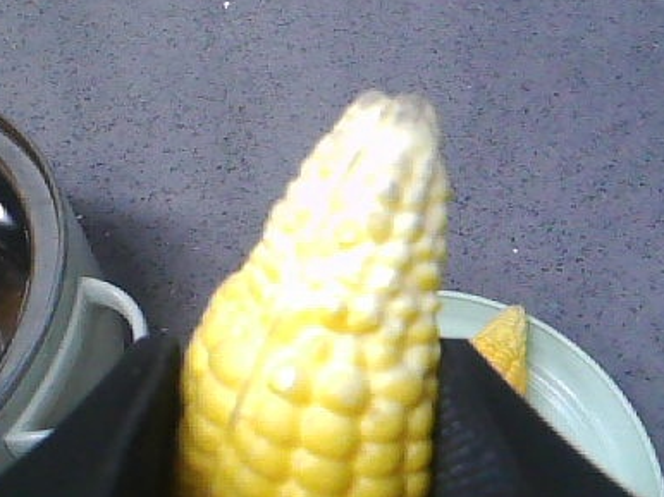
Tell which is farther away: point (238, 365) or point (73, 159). Point (73, 159) is further.
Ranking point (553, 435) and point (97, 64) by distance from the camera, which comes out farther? Point (97, 64) is farther.
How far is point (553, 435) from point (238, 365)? That's roughly 3.7 cm.
